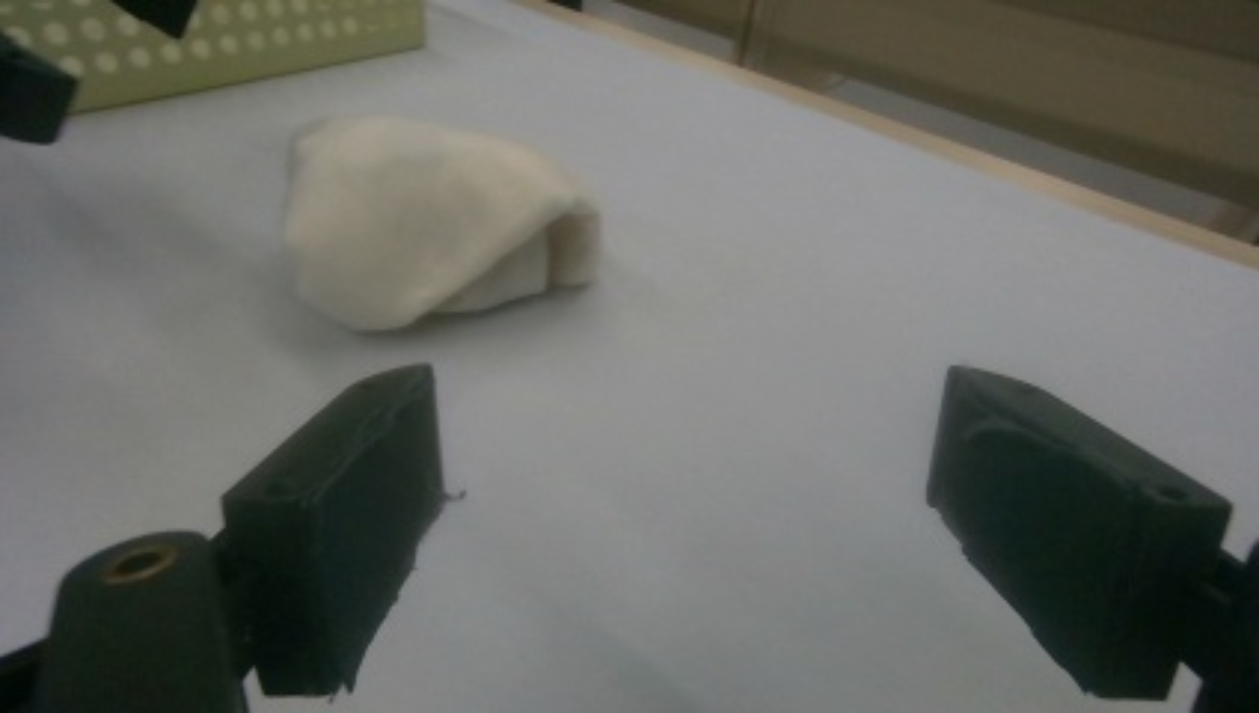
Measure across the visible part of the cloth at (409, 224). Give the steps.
True span ≈ 10.0 cm
Opposite edges: (286, 224), (598, 224)
Apparent span = 598 - 286 = 312 px
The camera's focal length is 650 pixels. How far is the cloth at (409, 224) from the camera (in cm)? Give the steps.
Distance from the camera = focal length * true span / apparent span = 650 * 10.0 / 312 = 20.8 cm
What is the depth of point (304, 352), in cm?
21.3
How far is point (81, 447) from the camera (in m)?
0.17
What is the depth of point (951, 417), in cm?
9.0
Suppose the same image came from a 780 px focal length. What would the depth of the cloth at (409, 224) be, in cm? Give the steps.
Distance from the camera = focal length * true span / apparent span = 780 * 10.0 / 312 = 25.0 cm
